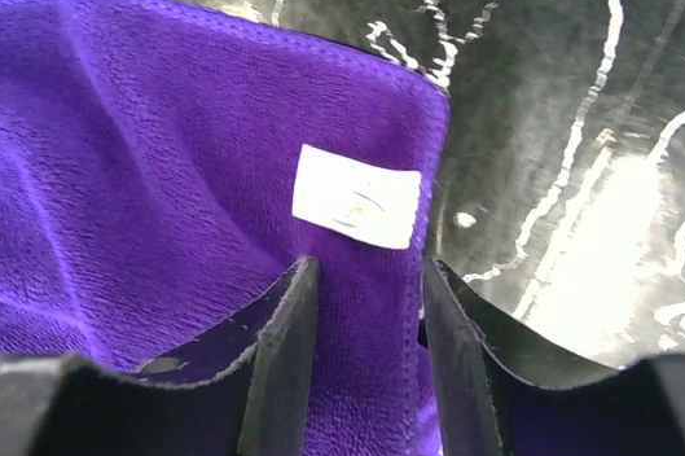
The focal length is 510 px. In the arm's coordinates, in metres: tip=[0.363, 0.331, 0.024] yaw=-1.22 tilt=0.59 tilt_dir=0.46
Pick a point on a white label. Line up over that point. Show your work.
White label: at (355, 196)
Spot straight below the gripper: (369, 271)
Error right in the image: about -0.004 m
Error up in the image: about 0.022 m
Image right, in the arm's axes = (cos(yaw), sin(yaw)) = (cos(-1.22), sin(-1.22)) = (0.344, -0.939)
Image up, in the arm's axes = (-sin(yaw), cos(yaw)) = (0.939, 0.344)
Move = error right * image right + error up * image up = -0.004 * (0.344, -0.939) + 0.022 * (0.939, 0.344) = (0.019, 0.011) m
New position = tip + move = (0.363, 0.331) + (0.019, 0.011) = (0.382, 0.342) m
Length of the move = sqrt(0.019^2 + 0.011^2) = 0.022 m
Already lined up (within 0.02 m)? 0.022 >= 0.02, so no
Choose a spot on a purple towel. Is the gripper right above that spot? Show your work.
Purple towel: at (150, 148)
Spot straight below the gripper: (369, 271)
Error right in the image: about -0.063 m
Error up in the image: about 0.036 m
Image right, in the arm's axes = (cos(yaw), sin(yaw)) = (cos(-1.22), sin(-1.22)) = (0.344, -0.939)
Image up, in the arm's axes = (-sin(yaw), cos(yaw)) = (0.939, 0.344)
Move = error right * image right + error up * image up = -0.063 * (0.344, -0.939) + 0.036 * (0.939, 0.344) = (0.012, 0.072) m
New position = tip + move = (0.363, 0.331) + (0.012, 0.072) = (0.375, 0.403) m
Length of the move = sqrt(0.012^2 + 0.072^2) = 0.073 m
Lined up (within 0.02 m)? 0.073 >= 0.02, so no
